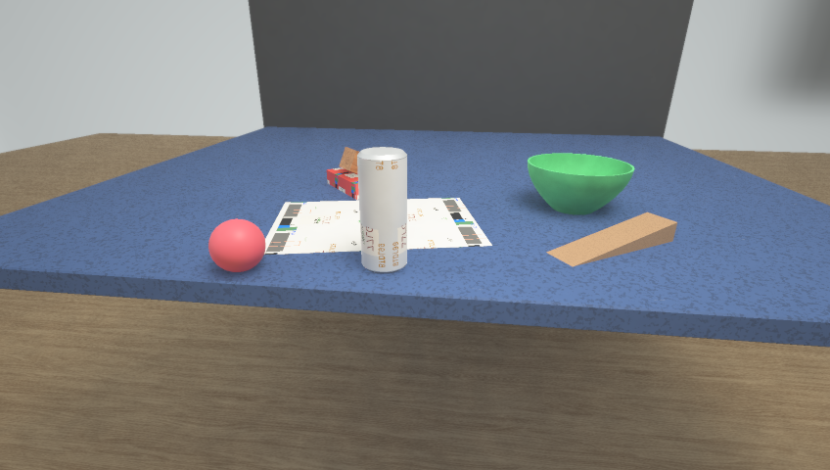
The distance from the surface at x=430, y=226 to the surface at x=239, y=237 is 267 mm.
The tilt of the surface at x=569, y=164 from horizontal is 70°.
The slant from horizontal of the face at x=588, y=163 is 76°.
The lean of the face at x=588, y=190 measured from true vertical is 23°.
